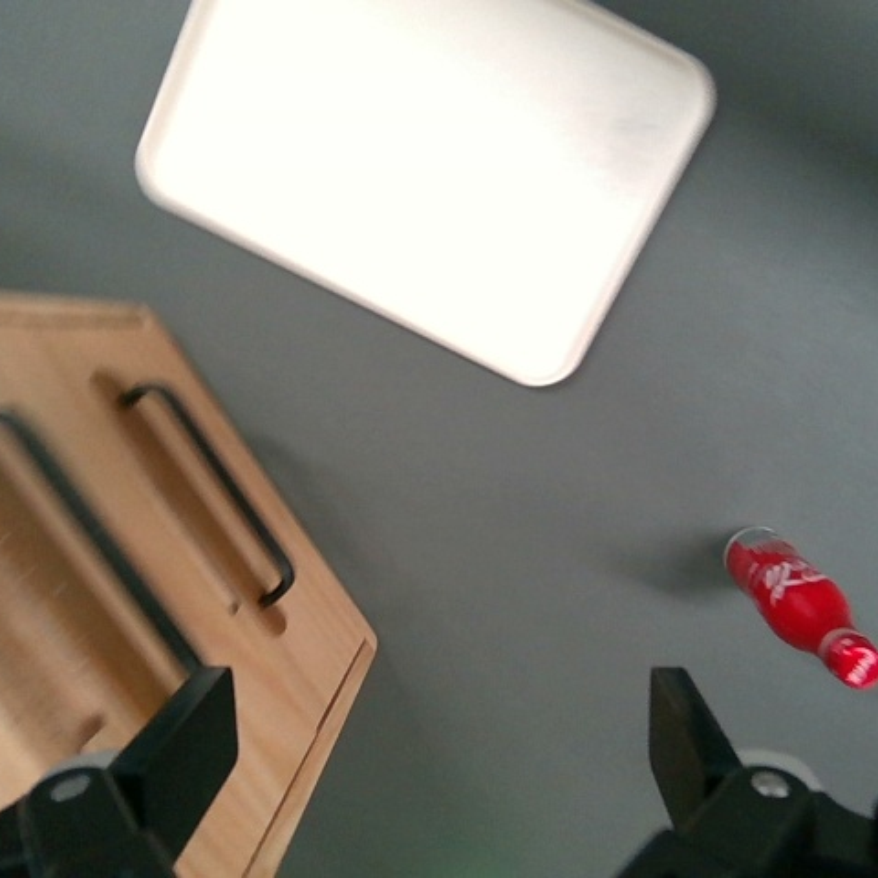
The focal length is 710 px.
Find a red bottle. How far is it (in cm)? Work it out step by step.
Position in the image: (802, 602)
Edge pixels: (780, 634), (833, 581)
Apparent size = sqrt((833 - 780)^2 + (634 - 581)^2) = 75 px
Actual size: about 5.3 cm
Depth = focal length * actual size / apparent size = 710 * 5.3 / 75 = 50.2 cm
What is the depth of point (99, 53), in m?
0.55
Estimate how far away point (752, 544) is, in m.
0.57
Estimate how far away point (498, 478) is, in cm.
59.2
